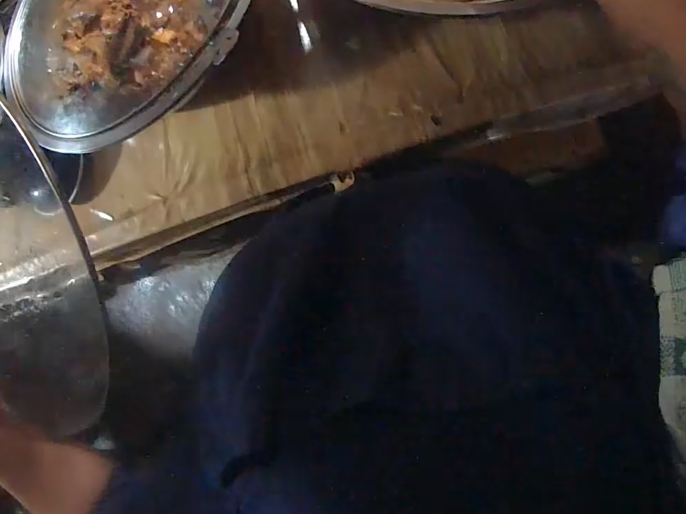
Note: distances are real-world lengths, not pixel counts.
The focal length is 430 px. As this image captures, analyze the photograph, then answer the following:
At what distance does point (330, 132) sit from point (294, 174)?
0.053m

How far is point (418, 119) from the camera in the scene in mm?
384

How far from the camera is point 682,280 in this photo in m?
0.159

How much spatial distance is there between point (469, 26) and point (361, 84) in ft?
0.436

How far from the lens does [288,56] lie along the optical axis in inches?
15.79

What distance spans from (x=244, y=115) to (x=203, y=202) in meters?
0.098

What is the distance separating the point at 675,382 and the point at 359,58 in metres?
0.386

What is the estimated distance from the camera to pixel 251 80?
16.03 inches

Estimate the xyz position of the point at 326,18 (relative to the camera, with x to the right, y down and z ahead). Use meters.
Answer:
(-0.020, -0.250, 0.397)

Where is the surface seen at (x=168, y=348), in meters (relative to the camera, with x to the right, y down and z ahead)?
(-0.687, 0.375, 1.558)

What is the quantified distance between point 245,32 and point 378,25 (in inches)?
5.68

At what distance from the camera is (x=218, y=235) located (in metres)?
1.273

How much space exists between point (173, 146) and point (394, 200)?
0.248 metres

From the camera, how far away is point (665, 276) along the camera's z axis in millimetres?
169

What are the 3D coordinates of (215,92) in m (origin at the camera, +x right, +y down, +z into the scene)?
(-0.137, -0.170, 0.412)

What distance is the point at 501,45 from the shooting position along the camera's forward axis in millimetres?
376

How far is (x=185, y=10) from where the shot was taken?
0.366m

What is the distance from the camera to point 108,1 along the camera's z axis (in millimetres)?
356
